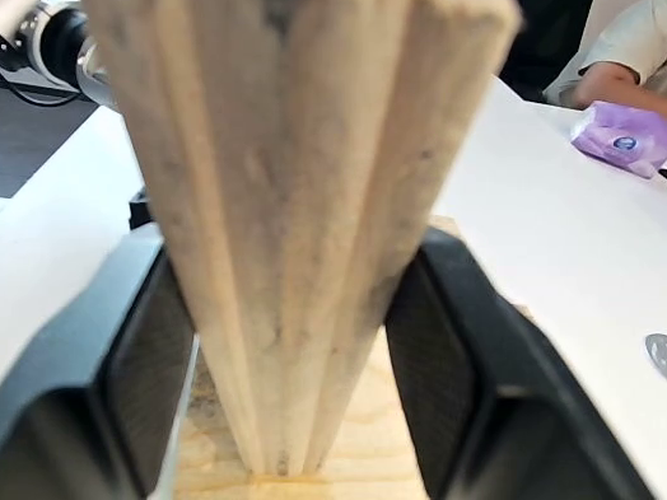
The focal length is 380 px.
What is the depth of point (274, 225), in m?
0.061
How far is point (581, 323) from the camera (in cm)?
31.1
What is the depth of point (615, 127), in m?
0.567
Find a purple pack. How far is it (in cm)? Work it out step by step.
Position in the image: (633, 138)
Opposite edges: (614, 164), (637, 108)
Apparent size = √((637 − 614)² + (164 − 108)²) = 61 px
True size ≈ 8.8 cm
Distance from the camera = focal length × true size ÷ apparent size = 380 × 8.8 ÷ 61 = 54.8 cm
